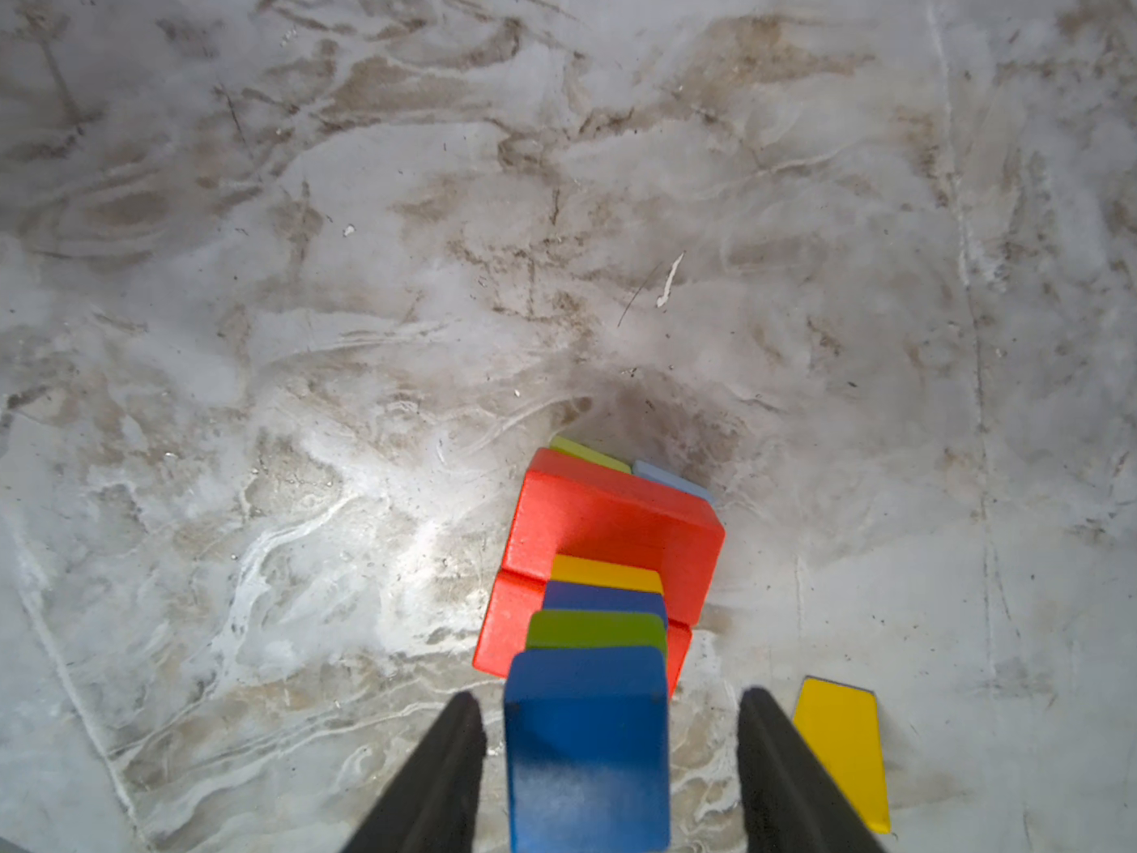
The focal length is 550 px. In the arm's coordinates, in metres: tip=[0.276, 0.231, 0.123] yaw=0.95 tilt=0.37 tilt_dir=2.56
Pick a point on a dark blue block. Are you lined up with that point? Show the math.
Dark blue block: at (585, 752)
Going straight down, the gripper lands at: (604, 715)
Offset right in the picture ≈ -0.004 m
Offset up in the picture ≈ -0.007 m
Picture right, in the arm's axes = (cos(yaw), sin(yaw)) = (cos(0.95), sin(0.95)) = (0.582, 0.813)
Picture up, in the arm's axes = (-sin(yaw), cos(yaw)) = (-0.813, 0.582)
Move = offset right × picture right + offset up × picture up = -0.004 × (0.582, 0.813) + (-0.007) × (-0.813, 0.582) = (0.003, -0.007) m
Goal = tip + move = (0.276, 0.231) + (0.003, -0.007) = (0.279, 0.224) m
Distance to move = √(0.003² + (-0.007)²) = 0.008 m
Lined up (within 0.02 m)? 0.008 < 0.02, so yes
